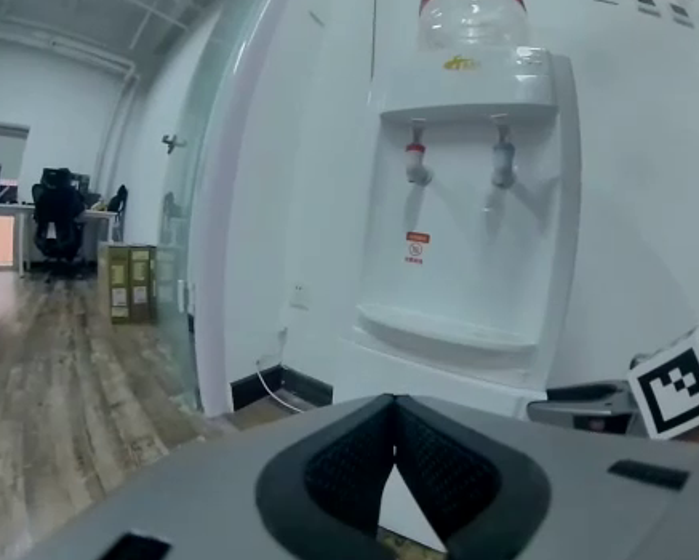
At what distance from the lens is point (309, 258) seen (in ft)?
2.512

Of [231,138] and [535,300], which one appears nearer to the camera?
[535,300]

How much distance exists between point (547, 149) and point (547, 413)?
0.987 ft

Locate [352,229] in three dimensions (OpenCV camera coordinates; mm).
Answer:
(8, -143, 676)

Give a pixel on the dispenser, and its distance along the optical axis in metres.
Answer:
(469,239), 0.283 metres

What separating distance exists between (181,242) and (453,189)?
2.479 feet

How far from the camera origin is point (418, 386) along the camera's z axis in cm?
29.8

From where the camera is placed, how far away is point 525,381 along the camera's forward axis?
225 mm

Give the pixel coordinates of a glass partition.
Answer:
(221, 191)

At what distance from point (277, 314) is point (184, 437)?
47.0cm

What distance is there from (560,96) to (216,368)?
93.9cm

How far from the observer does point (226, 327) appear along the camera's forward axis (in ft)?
2.223

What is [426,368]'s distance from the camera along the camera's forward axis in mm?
290

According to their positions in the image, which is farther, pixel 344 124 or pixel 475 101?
pixel 344 124

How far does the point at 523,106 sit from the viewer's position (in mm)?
208

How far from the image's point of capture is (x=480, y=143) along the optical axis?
0.855ft

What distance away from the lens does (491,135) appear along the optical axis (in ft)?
0.819

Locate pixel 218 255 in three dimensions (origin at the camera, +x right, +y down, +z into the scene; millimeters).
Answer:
(-357, -66, 628)

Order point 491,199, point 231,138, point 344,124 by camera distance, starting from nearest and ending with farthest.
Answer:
1. point 491,199
2. point 231,138
3. point 344,124
